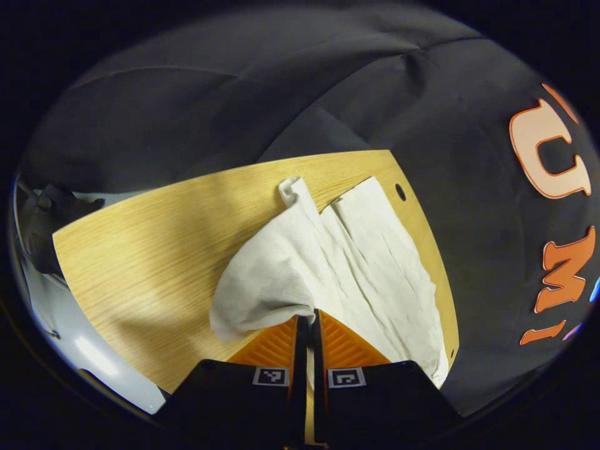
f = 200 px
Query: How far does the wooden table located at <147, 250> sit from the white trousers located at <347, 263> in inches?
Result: The white trousers located at <347, 263> and the wooden table located at <147, 250> are 8.7 inches apart.
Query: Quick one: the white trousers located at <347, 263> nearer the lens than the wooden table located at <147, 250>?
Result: No.
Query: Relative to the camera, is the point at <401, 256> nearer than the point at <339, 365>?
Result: No.
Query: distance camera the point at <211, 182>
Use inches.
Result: The point at <211, 182> has a depth from the camera of 6.9 inches.
